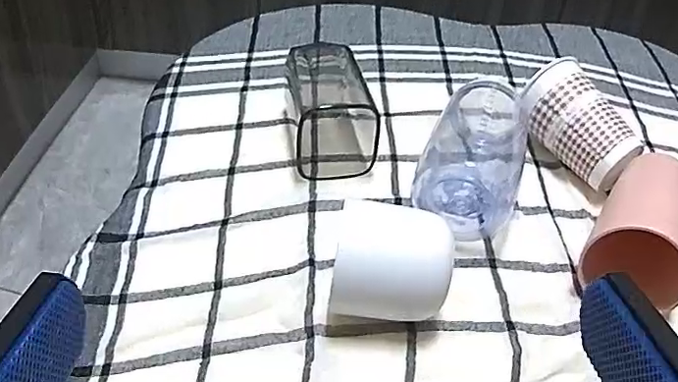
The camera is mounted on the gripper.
Viewing this photo the right way up, on which side of the patterned paper cup at (571, 116) does the white cup at (396, 253) appear: right or left?
left

Which would survive longer if the image were gradually cropped from the left: the pink cup at (636, 227) or the white cup at (396, 253)?
the pink cup

